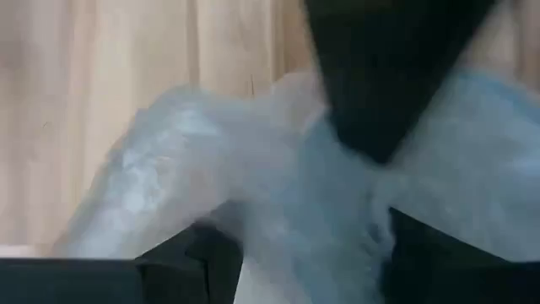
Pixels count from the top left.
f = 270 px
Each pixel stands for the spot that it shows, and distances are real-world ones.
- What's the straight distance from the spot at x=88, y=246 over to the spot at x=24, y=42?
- Approximately 5.1 inches.
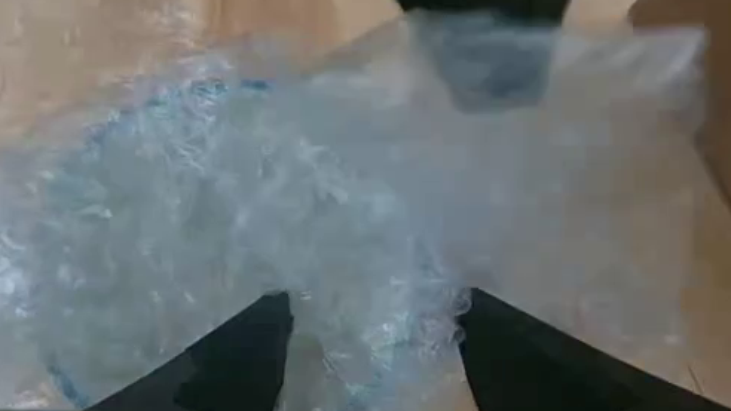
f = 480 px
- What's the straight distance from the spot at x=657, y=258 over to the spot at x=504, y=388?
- Approximately 8.3 inches.
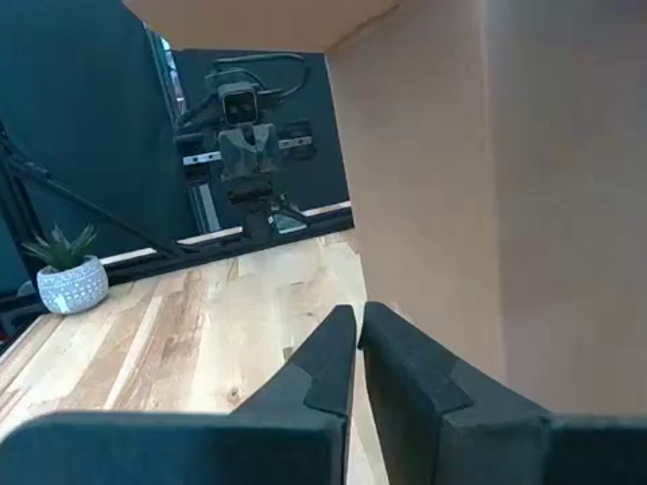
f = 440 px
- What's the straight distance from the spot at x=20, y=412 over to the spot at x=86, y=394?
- Approximately 2.6 inches.
